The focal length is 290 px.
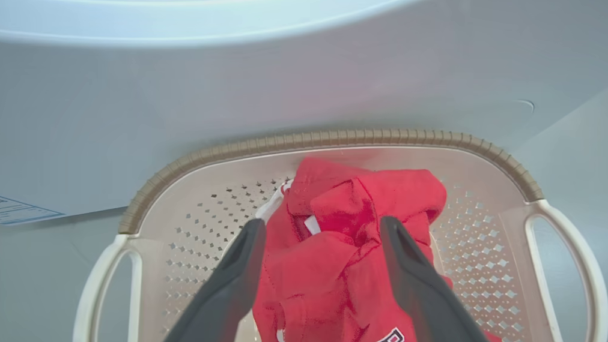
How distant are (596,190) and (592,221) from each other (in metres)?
0.05

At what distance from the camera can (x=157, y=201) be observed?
19.5cm

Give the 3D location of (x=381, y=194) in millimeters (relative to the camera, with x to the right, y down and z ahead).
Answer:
(41, 12, 153)

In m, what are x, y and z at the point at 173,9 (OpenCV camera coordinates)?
(-0.055, -0.068, 0.130)

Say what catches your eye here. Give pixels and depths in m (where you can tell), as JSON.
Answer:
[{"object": "bright red jersey", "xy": [349, 300]}, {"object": "cream perforated basket", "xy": [331, 140], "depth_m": 0.203}]

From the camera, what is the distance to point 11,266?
0.841 feet

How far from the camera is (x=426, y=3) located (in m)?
0.14

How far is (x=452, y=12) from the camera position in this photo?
0.15 meters

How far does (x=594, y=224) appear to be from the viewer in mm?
360

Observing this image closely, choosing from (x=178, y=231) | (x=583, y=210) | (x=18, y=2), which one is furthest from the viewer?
(x=583, y=210)

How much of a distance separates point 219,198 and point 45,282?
0.18 meters

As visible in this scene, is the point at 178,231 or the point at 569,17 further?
the point at 178,231

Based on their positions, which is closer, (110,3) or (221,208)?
(110,3)

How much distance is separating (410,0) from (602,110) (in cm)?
50.4

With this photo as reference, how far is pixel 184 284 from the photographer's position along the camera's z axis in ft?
0.73

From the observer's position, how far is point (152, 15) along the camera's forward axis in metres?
0.13

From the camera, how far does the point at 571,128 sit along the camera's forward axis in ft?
1.32

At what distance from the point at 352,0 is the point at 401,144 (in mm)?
102
